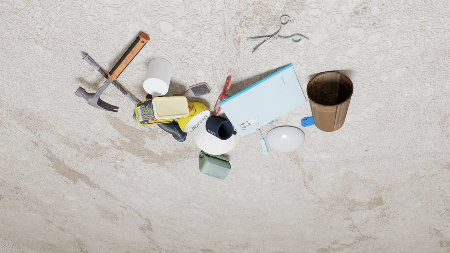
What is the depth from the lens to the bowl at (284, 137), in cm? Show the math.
Opposite edges: (264, 139), (304, 139)
Actual size across the line of sight ≈ 15.3 cm
Size in pixels = 304 - 264 = 40 px
Focal length ≈ 320 px
Distance from the camera = focal length · actual size / size in pixels = 320 · 15.3 / 40 = 122.4 cm
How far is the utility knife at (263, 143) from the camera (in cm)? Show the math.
Opposite edges: (258, 128), (266, 155)
Actual size across the line of sight ≈ 10.9 cm
Size in pixels = √((266 - 258)² + (155 - 128)²) = 28 px
Distance from the camera = focal length · actual size / size in pixels = 320 · 10.9 / 28 = 124.6 cm
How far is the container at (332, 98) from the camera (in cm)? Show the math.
Opposite edges: (329, 71), (329, 132)
Actual size across the line of sight ≈ 19.2 cm
Size in pixels = 132 - 71 = 61 px
Distance from the camera = focal length · actual size / size in pixels = 320 · 19.2 / 61 = 100.7 cm
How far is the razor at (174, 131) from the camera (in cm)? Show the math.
Opposite edges: (161, 123), (184, 141)
Actual size across the line of sight ≈ 10.8 cm
Size in pixels = √((184 - 161)² + (141 - 123)²) = 29 px
Distance from the camera = focal length · actual size / size in pixels = 320 · 10.8 / 29 = 119.2 cm
